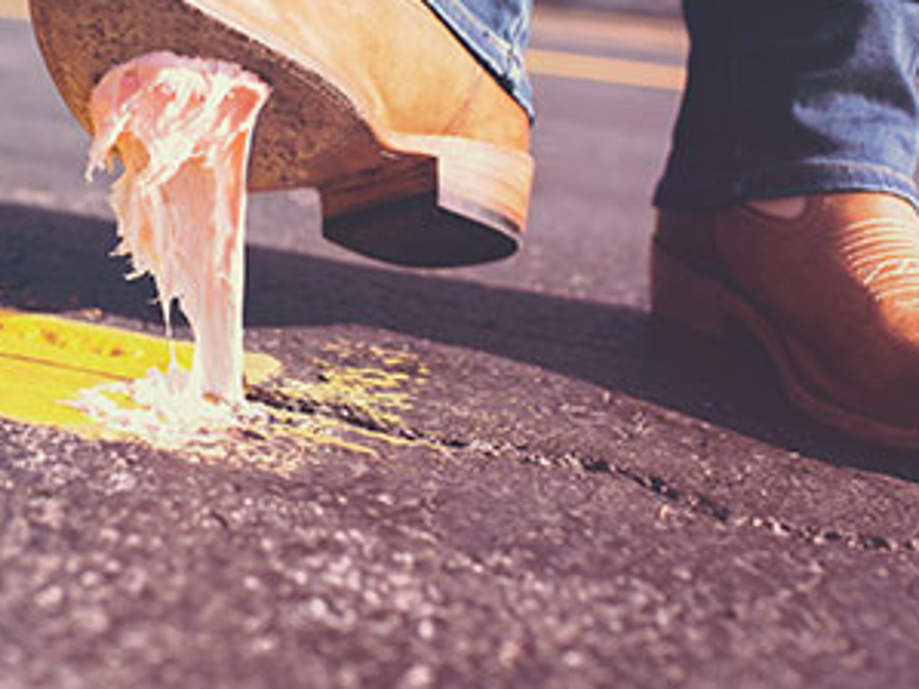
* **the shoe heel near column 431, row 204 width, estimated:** 0.06m
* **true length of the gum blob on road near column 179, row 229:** 0.17m
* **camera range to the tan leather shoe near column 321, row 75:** 0.81m
